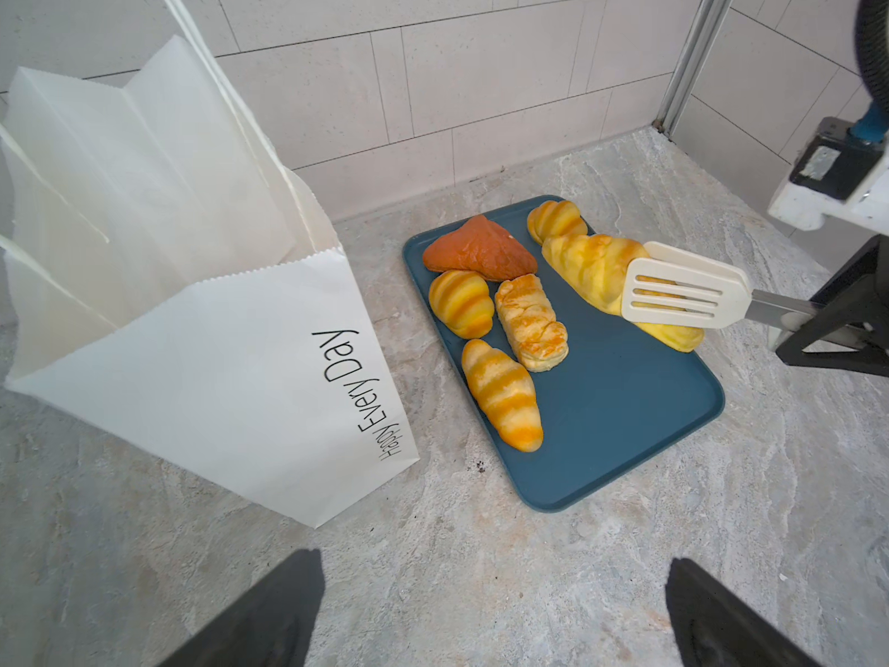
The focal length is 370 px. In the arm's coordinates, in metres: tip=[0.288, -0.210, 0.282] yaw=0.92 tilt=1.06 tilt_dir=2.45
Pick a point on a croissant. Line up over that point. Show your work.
Croissant: pixel (498, 379)
Spot straight below the gripper: (473, 608)
Offset right in the picture ≈ 0.020 m
Offset up in the picture ≈ 0.188 m
Picture right, in the arm's axes = (cos(yaw), sin(yaw)) = (cos(0.92), sin(0.92)) = (0.606, 0.796)
Picture up, in the arm's axes = (-sin(yaw), cos(yaw)) = (-0.796, 0.606)
Move = offset right × picture right + offset up × picture up = 0.020 × (0.606, 0.796) + 0.188 × (-0.796, 0.606) = (-0.138, 0.130) m
Target = tip + move = (0.288, -0.210) + (-0.138, 0.130) = (0.150, -0.080) m
Distance to move = √((-0.138)² + 0.130²) = 0.190 m
Lined up before moving (within 0.02 m)? 0.190 ≥ 0.02, so no
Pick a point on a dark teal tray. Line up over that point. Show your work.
Dark teal tray: pixel (628, 396)
Spot straight below the gripper: (473, 608)
Offset right in the picture ≈ 0.173 m
Offset up in the picture ≈ 0.190 m
Picture right, in the arm's axes = (cos(yaw), sin(yaw)) = (cos(0.92), sin(0.92)) = (0.606, 0.796)
Picture up, in the arm's axes = (-sin(yaw), cos(yaw)) = (-0.796, 0.606)
Move = offset right × picture right + offset up × picture up = 0.173 × (0.606, 0.796) + 0.190 × (-0.796, 0.606) = (-0.046, 0.253) m
Target = tip + move = (0.288, -0.210) + (-0.046, 0.253) = (0.242, 0.043) m
Distance to move = √((-0.046)² + 0.253²) = 0.257 m
Lined up before moving (within 0.02 m)? 0.257 ≥ 0.02, so no
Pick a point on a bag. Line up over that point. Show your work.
Bag: pixel (196, 335)
Spot straight below the gripper: (473, 608)
Offset right in the picture ≈ -0.115 m
Offset up in the picture ≈ 0.078 m
Picture right, in the arm's axes = (cos(yaw), sin(yaw)) = (cos(0.92), sin(0.92)) = (0.606, 0.796)
Picture up, in the arm's axes = (-sin(yaw), cos(yaw)) = (-0.796, 0.606)
Move = offset right × picture right + offset up × picture up = -0.115 × (0.606, 0.796) + 0.078 × (-0.796, 0.606) = (-0.132, -0.044) m
Target = tip + move = (0.288, -0.210) + (-0.132, -0.044) = (0.156, -0.254) m
Distance to move = √((-0.132)² + (-0.044)²) = 0.139 m
Lined up before moving (within 0.02 m)? 0.139 ≥ 0.02, so no
